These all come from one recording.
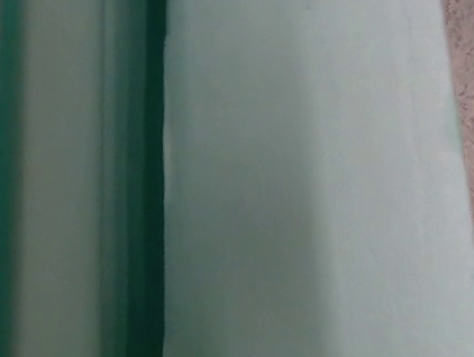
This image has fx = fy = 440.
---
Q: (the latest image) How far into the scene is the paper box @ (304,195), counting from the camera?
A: 54 mm.
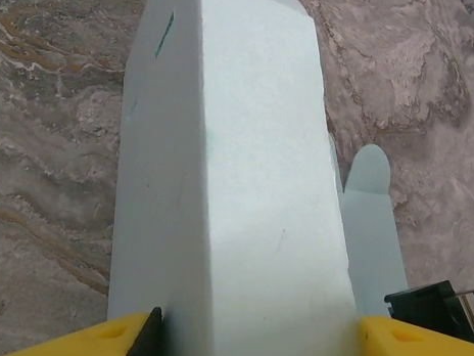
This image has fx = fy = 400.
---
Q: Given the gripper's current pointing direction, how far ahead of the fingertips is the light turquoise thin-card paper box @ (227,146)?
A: 15 mm.
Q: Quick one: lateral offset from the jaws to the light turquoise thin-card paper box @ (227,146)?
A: 7 mm left.
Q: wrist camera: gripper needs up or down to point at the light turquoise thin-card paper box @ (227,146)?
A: Up.
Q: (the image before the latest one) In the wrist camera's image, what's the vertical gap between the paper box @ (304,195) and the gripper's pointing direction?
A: 47 mm up.
